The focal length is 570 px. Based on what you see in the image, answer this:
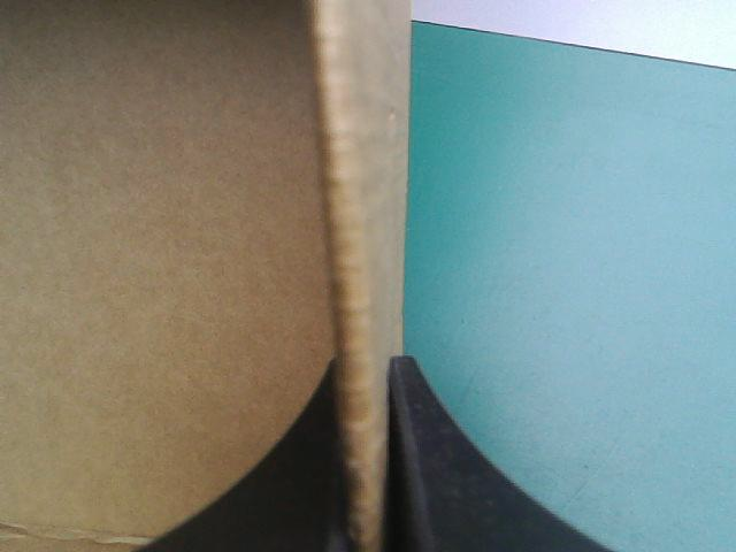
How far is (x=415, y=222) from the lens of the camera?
428 millimetres

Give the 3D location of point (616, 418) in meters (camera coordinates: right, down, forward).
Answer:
(0.151, 0.102, 0.346)

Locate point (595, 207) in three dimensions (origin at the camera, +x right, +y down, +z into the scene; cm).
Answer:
(16.2, -3.0, 40.5)

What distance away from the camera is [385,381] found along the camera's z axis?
0.344 feet

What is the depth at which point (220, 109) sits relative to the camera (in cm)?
16.2

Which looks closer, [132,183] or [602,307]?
[132,183]

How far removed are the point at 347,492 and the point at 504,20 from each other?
0.498 metres

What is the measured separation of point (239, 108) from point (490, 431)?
273 mm

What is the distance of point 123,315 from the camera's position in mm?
180

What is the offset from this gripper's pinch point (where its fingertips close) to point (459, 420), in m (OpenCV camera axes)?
(0.057, 0.077, 0.240)

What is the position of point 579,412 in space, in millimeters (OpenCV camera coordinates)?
(130, 100, 351)

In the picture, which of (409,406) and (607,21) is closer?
(409,406)

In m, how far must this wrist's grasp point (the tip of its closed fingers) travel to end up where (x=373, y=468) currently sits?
0.031

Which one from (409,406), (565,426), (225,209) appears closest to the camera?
(409,406)

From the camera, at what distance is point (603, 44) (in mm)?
467

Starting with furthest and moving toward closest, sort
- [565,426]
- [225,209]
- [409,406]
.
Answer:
[565,426] > [225,209] > [409,406]

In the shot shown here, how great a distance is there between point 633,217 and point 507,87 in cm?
14.6

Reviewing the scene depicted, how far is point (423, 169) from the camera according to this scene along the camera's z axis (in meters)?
0.446

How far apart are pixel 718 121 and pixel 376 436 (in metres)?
0.426

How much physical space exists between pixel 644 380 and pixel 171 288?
29.8cm

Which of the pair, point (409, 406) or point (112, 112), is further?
point (112, 112)

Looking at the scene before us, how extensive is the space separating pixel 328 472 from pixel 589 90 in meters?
0.439

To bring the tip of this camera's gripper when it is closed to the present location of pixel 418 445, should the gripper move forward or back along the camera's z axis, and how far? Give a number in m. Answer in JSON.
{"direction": "back", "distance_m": 0.038}

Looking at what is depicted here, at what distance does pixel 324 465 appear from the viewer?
78mm

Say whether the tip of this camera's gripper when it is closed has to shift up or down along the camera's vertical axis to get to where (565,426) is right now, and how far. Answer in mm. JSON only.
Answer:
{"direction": "down", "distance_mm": 76}

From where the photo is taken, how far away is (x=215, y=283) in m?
0.173

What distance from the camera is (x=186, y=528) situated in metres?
0.063
